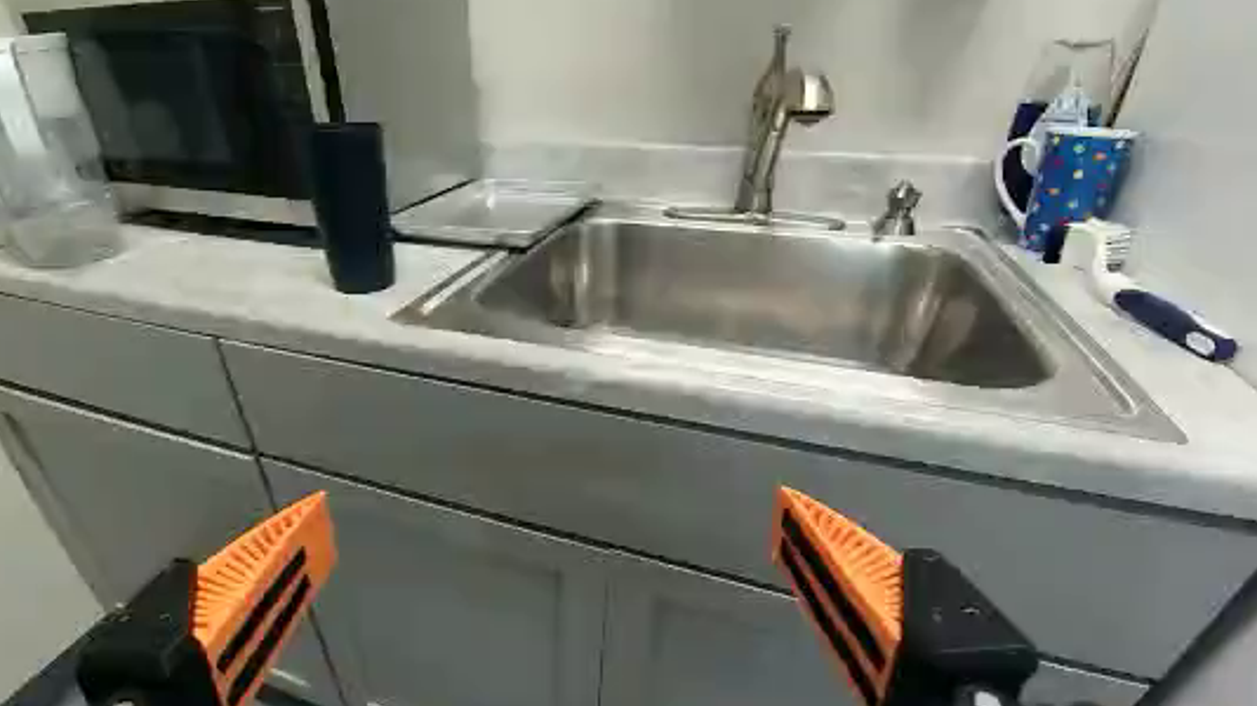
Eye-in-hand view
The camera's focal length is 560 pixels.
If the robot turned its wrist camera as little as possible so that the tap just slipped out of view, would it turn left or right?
Left.
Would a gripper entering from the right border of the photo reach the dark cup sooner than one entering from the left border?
No.
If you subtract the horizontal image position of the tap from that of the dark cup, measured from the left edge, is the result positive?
No.
